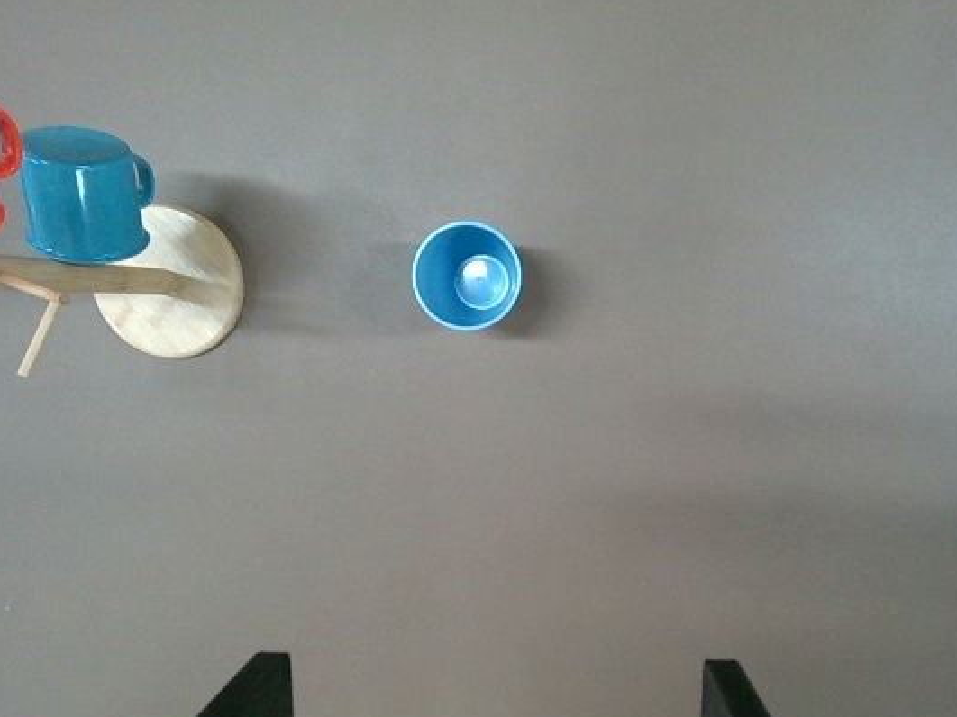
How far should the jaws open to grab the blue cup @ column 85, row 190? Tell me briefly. The span of the blue cup @ column 85, row 190 from edge to edge is 8.7 cm.
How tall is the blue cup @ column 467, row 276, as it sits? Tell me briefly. In this pose, the height of the blue cup @ column 467, row 276 is 8.0 cm.
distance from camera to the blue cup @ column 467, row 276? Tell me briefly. The distance between the lens and the blue cup @ column 467, row 276 is 60.0 cm.
